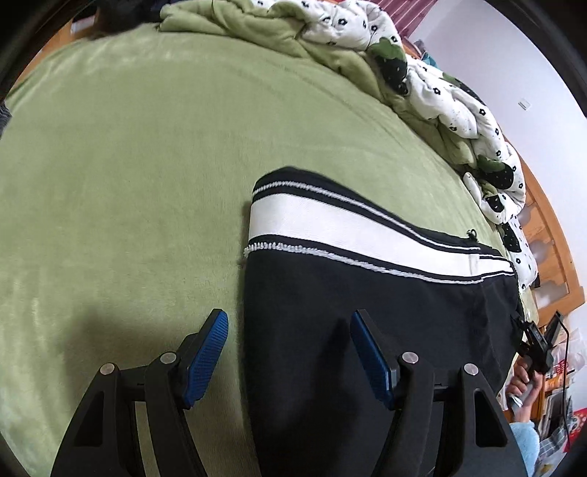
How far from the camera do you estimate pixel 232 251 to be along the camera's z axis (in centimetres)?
14.2

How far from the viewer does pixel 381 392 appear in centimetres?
6.6

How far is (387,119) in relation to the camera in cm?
46.1

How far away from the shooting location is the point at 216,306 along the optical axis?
0.122 meters

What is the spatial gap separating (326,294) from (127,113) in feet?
0.824

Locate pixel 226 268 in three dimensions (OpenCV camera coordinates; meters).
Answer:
(-0.039, 0.008, 0.135)

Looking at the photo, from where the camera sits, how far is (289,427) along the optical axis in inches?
3.46

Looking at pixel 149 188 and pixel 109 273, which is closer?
pixel 109 273

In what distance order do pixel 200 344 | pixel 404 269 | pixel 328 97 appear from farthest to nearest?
pixel 328 97 → pixel 404 269 → pixel 200 344

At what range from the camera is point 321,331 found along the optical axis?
11.8cm

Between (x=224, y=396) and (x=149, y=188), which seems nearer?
(x=224, y=396)

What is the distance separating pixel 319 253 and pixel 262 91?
10.73 inches

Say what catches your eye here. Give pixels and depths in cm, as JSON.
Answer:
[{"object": "green plush bed cover", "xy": [128, 184], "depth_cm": 12.7}]

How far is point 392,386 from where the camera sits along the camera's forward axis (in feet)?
0.207

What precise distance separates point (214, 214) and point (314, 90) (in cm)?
36.3

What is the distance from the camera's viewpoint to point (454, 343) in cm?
17.7

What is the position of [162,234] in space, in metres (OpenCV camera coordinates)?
(-0.079, -0.013, 0.125)

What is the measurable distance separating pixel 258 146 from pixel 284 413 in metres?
0.214
